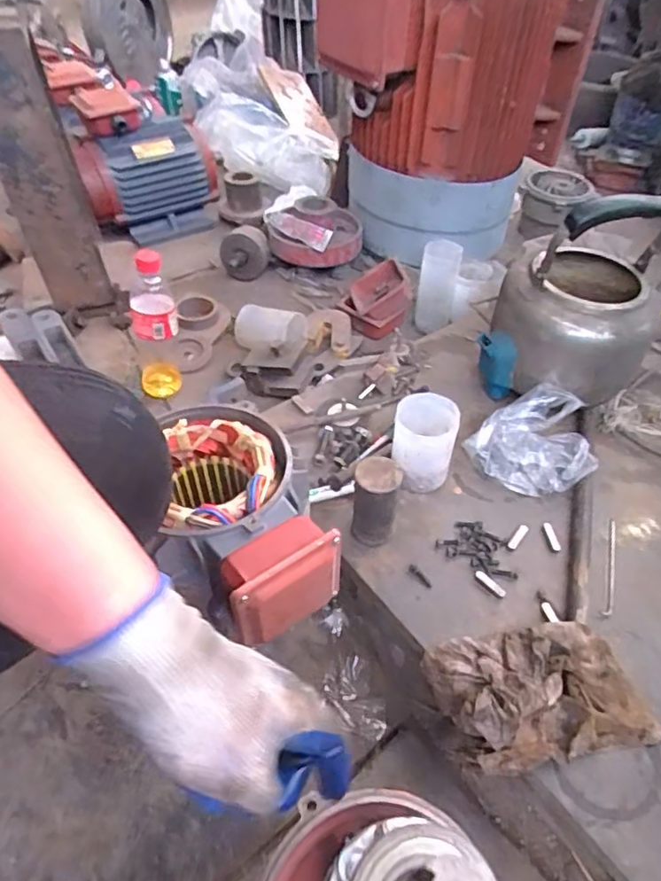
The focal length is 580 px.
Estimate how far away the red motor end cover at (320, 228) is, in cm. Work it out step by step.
Endpoints: (266, 232), (362, 232)
Real span ~ 19.3 cm
Span in pixels = 362 - 266 = 96 px
Depth = focal length * real span / span in pixels = 580 * 19.3 / 96 = 116.6 cm
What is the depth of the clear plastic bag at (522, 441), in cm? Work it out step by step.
Endpoints: (475, 467), (581, 403)
Real span ~ 16.1 cm
Span in pixels = sqrt((581 - 475)**2 + (467 - 403)**2) = 124 px
Depth = focal length * real span / span in pixels = 580 * 16.1 / 124 = 75.3 cm
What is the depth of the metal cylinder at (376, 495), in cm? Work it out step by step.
Endpoints: (382, 456), (366, 546)
Real span ~ 10.4 cm
Span in pixels = sqrt((382 - 366)**2 + (546 - 456)**2) = 91 px
Depth = focal length * real span / span in pixels = 580 * 10.4 / 91 = 66.3 cm
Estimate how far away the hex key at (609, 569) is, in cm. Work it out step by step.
Endpoints: (614, 520), (606, 618)
Real span ~ 11.6 cm
Span in pixels = sqrt((614 - 606)**2 + (618 - 520)**2) = 98 px
Depth = focal length * real span / span in pixels = 580 * 11.6 / 98 = 68.7 cm
